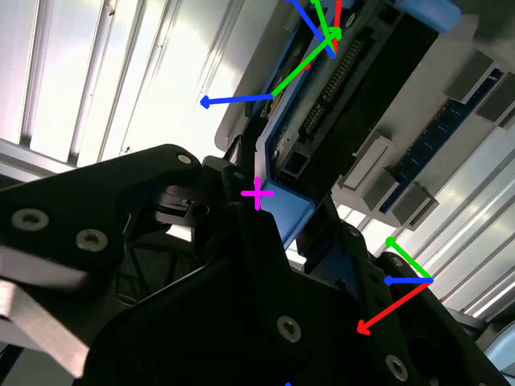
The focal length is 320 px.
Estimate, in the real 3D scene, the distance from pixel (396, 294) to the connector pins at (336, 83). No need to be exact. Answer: 74mm
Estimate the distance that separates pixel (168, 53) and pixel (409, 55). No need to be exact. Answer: 194mm
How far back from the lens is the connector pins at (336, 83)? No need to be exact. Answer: 109mm
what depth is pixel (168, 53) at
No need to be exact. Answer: 241mm
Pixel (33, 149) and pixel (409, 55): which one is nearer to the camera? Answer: pixel (409, 55)
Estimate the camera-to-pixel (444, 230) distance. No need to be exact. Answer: 336mm
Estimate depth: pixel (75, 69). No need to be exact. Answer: 244mm
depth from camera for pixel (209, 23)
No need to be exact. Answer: 231mm
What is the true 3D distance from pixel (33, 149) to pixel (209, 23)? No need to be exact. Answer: 188mm
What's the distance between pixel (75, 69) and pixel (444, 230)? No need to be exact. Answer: 378mm
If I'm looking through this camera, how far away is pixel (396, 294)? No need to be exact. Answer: 106mm
